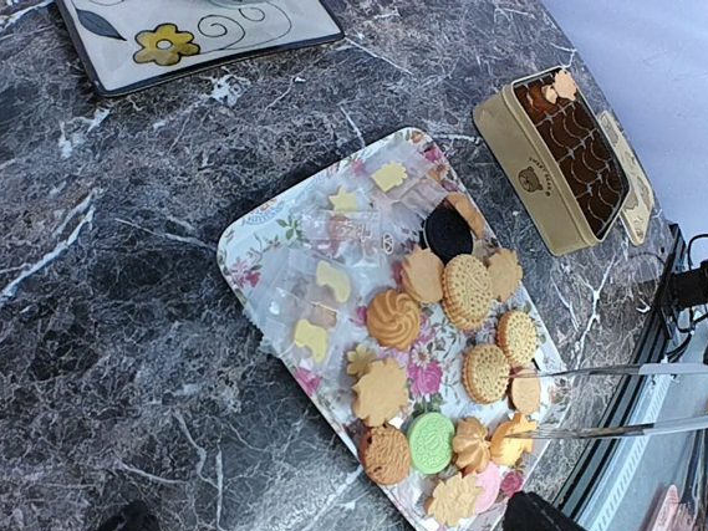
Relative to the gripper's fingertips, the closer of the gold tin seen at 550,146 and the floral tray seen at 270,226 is the floral tray.
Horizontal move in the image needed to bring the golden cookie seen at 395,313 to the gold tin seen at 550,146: right.
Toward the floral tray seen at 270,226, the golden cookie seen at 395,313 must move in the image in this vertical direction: up.
